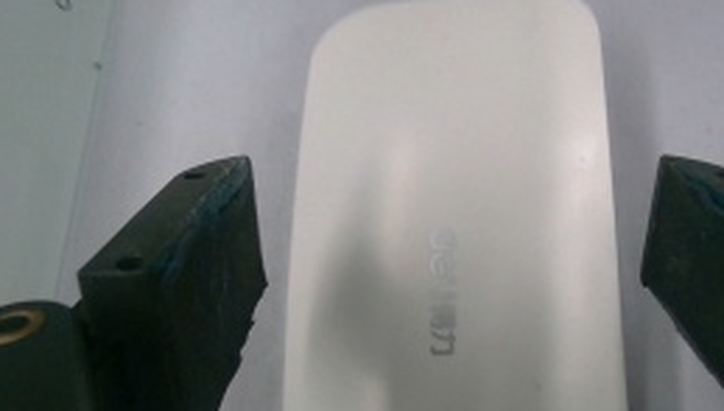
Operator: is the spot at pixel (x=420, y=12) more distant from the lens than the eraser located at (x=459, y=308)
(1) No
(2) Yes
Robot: 2
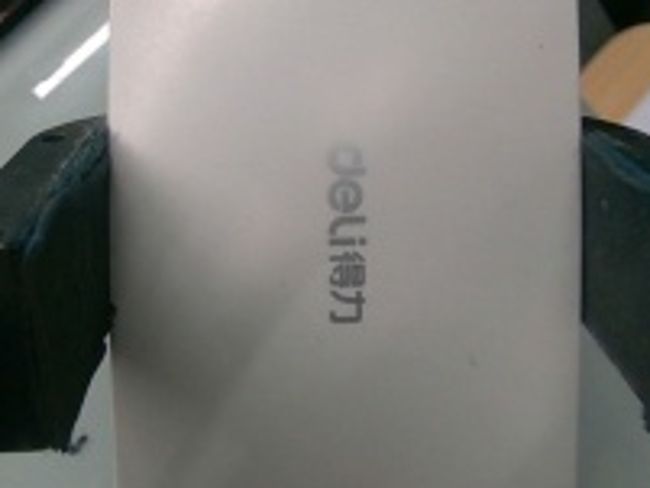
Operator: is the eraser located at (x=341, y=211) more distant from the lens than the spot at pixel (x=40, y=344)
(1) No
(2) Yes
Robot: 2
